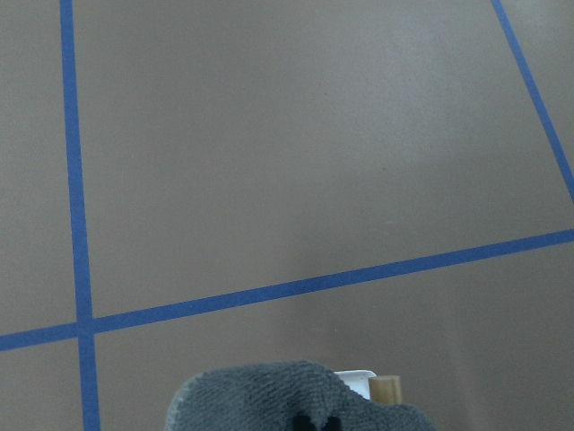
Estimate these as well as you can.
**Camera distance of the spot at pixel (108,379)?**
27.5 cm.

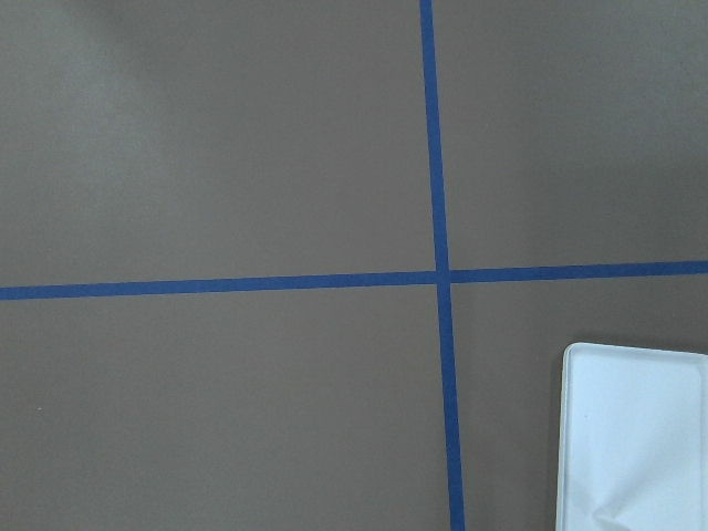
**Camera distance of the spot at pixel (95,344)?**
39.7 cm.

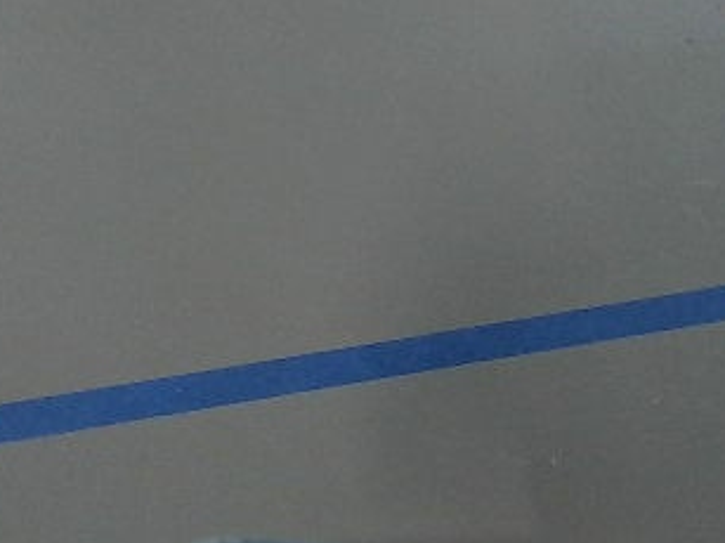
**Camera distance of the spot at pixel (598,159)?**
32.4 cm.

